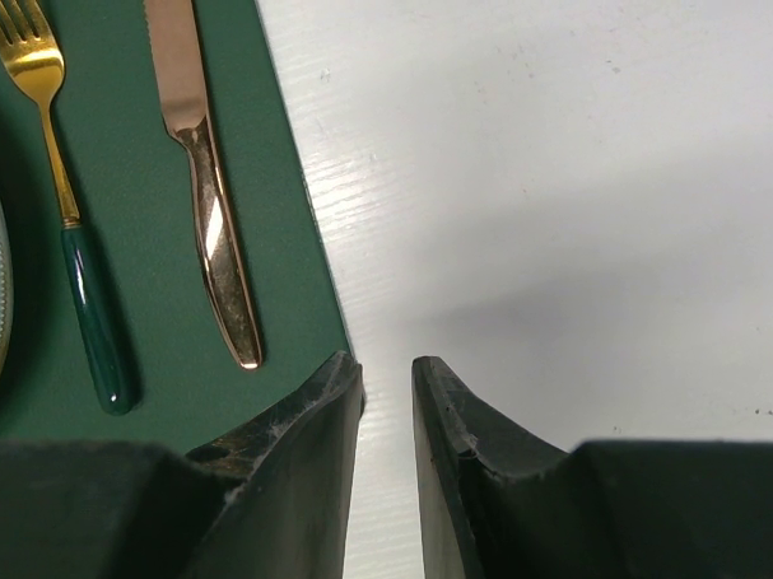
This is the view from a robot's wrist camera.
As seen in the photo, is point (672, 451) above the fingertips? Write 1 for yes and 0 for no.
0
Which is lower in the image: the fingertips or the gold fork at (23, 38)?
the fingertips
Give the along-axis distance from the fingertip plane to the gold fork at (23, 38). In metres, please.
0.122 m
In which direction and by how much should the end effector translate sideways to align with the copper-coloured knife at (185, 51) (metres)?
left 0.079 m
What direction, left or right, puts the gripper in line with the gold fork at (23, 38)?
left
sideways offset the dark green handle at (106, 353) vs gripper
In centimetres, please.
left 11.8 cm
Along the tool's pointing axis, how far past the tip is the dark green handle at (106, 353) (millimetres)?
35 mm
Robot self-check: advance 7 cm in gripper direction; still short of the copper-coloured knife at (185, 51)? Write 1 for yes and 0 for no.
1
